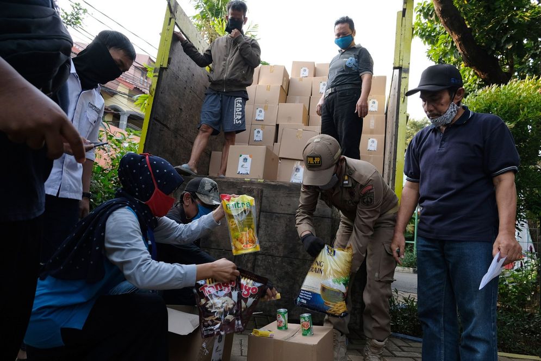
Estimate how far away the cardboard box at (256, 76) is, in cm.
539.8
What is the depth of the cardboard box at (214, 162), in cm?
457.4
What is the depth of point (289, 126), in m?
4.64
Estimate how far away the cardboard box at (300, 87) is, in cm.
546.9
